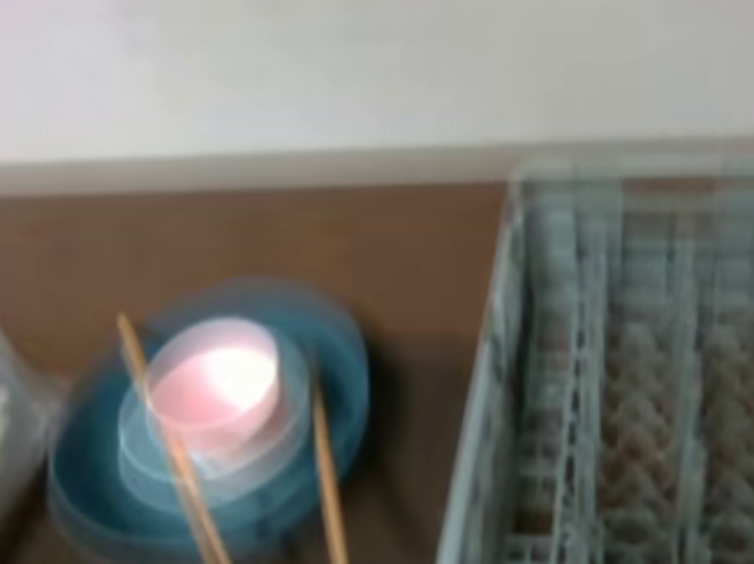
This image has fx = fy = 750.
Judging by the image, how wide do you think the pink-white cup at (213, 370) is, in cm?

roughly 7.6 cm

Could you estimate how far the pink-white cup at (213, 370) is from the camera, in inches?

Close to 17.3 in.

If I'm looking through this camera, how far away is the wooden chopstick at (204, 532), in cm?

About 41.1 cm.

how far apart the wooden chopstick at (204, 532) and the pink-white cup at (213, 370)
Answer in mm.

Estimated: 94 mm.

